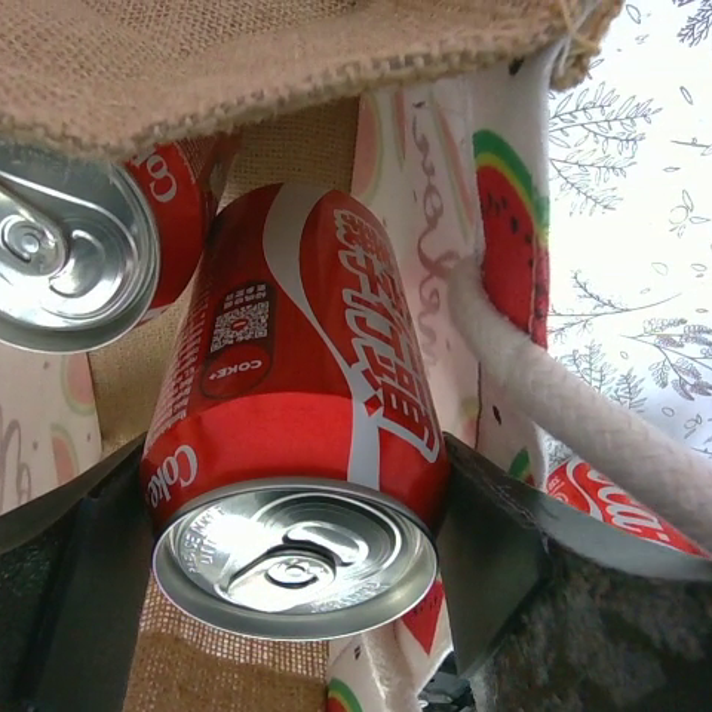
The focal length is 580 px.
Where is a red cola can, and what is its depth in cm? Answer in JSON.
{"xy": [295, 470], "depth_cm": 9.7}
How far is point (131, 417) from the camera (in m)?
0.291
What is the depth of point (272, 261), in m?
0.132
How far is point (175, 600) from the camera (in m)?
0.115
